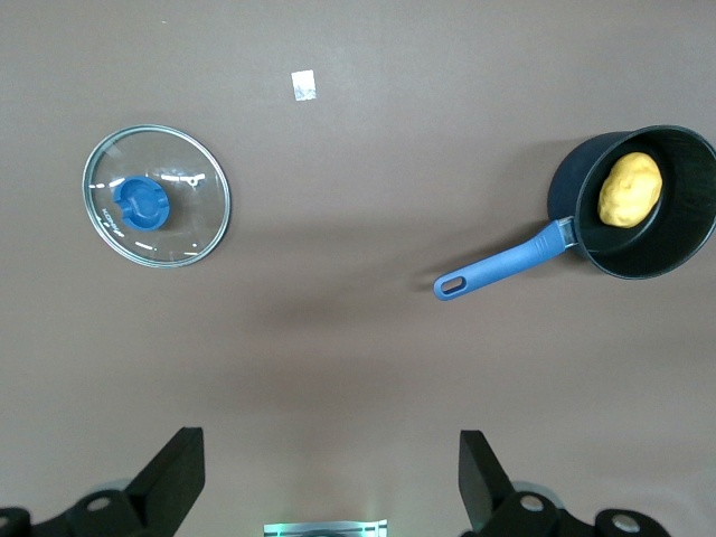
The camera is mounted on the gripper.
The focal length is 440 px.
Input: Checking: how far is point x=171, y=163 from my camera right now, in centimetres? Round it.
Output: Somewhere near 51cm.
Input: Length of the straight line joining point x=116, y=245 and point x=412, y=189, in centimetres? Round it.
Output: Close to 37cm.
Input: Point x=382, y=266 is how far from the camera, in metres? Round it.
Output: Looks like 0.56m.
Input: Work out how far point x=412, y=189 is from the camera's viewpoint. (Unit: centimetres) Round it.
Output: Roughly 53cm from the viewpoint.
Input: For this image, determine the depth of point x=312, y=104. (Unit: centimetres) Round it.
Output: 50cm, roughly.
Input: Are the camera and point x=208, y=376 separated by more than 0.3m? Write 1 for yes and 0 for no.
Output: 1
